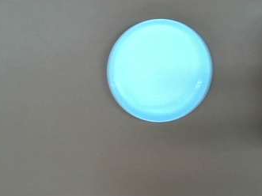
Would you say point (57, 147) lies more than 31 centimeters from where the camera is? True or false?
true
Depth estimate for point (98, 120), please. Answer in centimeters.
Looks like 58.8 centimeters.
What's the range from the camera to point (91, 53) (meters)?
I'd estimate 0.568 meters.
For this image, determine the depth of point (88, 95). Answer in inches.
I'd say 22.8 inches.
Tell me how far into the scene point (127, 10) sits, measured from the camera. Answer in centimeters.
Point (127, 10) sits about 55.6 centimeters away.
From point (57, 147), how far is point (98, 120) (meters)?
My estimate is 0.097 meters.
